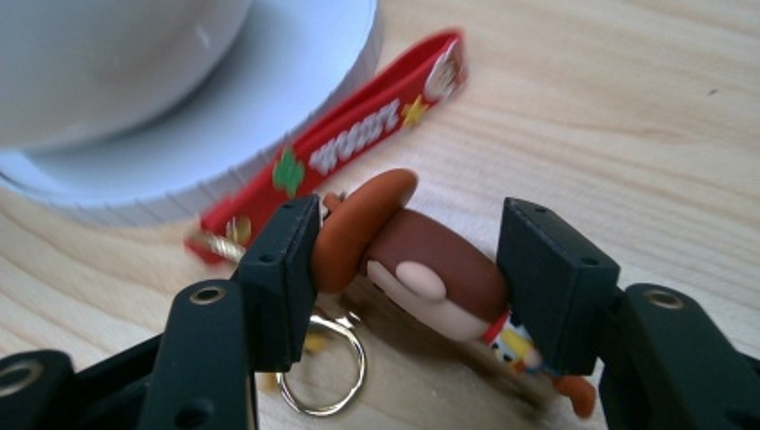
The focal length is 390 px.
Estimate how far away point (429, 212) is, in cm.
12.1
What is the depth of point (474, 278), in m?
0.079
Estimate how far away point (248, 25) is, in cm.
14.8
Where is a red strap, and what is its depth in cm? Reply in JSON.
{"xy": [386, 108], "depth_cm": 12.3}
